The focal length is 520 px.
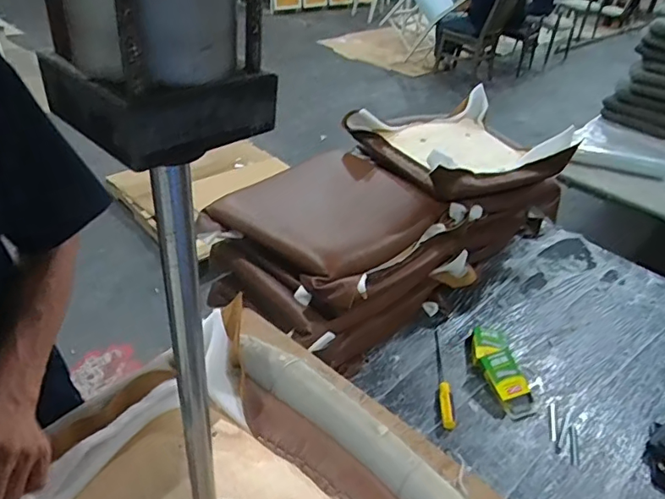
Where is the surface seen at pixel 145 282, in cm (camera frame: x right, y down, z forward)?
(-80.2, 13.9, 222.3)

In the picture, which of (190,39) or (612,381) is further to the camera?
(612,381)

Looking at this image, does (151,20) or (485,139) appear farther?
(485,139)

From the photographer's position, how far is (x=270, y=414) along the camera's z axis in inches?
28.60

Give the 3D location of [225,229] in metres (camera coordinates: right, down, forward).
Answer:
(-0.259, -0.048, 1.255)

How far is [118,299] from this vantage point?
216.4 cm

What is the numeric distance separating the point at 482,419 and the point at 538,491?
0.177 m

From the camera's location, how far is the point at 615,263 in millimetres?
1628

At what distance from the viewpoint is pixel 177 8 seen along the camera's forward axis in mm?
191

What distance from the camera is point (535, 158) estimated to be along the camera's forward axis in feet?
4.767

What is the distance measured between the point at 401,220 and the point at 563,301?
592 millimetres

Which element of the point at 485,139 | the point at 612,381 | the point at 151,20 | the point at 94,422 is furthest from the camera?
the point at 485,139

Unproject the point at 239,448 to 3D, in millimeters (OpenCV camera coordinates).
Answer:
(-120, 256, 668)

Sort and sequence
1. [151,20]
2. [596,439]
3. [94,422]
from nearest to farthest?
[151,20] < [94,422] < [596,439]

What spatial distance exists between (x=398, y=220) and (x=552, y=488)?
640mm

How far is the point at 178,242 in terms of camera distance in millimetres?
280

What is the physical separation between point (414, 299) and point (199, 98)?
1184 mm

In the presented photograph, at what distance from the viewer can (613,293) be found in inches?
59.79

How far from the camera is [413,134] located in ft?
4.969

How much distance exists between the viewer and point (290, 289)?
117.1 centimetres

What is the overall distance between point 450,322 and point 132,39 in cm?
128.7

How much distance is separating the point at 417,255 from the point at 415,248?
0.076ft

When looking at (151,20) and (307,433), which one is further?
(307,433)
